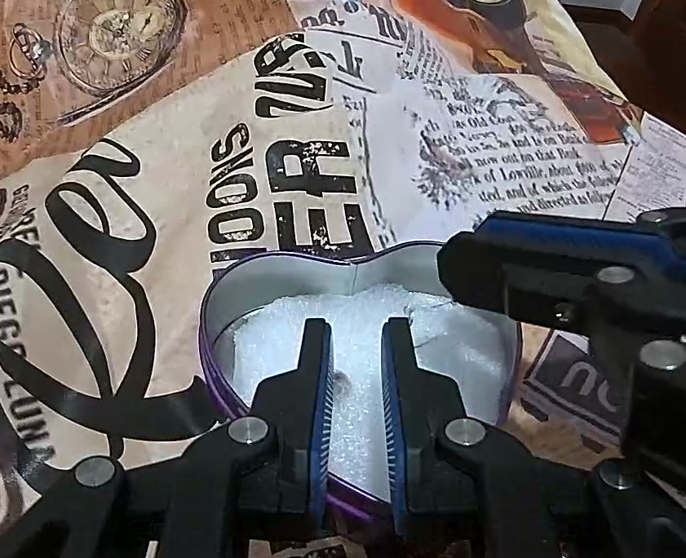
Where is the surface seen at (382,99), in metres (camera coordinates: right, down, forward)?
(0.021, -0.094, 0.252)

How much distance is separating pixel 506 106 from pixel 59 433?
11.21 inches

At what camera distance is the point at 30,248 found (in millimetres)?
184

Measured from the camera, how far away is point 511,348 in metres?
0.149

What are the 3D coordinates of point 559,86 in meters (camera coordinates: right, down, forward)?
(0.152, -0.131, 0.308)

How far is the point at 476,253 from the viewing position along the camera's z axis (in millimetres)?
114

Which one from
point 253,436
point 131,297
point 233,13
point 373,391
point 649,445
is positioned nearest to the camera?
point 649,445

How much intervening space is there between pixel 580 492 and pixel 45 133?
0.422 metres

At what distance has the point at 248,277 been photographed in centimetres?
16.3

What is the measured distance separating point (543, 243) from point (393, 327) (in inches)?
1.57

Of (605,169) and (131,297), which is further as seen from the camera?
(605,169)

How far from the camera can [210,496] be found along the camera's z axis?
0.222 ft

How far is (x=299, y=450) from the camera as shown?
81 millimetres

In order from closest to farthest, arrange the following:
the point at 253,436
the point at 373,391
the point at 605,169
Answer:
the point at 253,436 < the point at 373,391 < the point at 605,169

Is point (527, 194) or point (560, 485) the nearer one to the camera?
point (560, 485)

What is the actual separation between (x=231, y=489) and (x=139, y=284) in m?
0.153

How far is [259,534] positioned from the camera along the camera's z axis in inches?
2.90

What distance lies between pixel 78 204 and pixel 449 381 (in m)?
0.191

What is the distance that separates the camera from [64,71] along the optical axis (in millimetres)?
358

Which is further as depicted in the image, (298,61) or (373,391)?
(298,61)

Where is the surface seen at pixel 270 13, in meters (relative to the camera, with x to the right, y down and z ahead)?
(-0.061, -0.212, 0.361)

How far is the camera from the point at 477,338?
15.3 cm

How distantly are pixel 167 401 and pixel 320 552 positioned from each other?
7.4 cm
